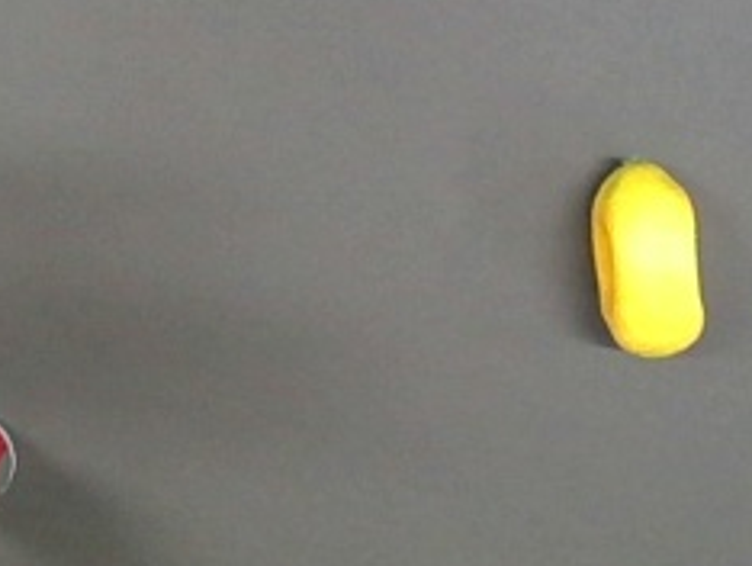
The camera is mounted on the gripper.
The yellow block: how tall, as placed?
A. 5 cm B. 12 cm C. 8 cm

A

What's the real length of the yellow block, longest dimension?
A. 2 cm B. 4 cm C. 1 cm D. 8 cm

D

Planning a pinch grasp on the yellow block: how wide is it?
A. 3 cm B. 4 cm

B

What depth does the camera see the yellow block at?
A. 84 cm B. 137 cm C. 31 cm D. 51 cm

D

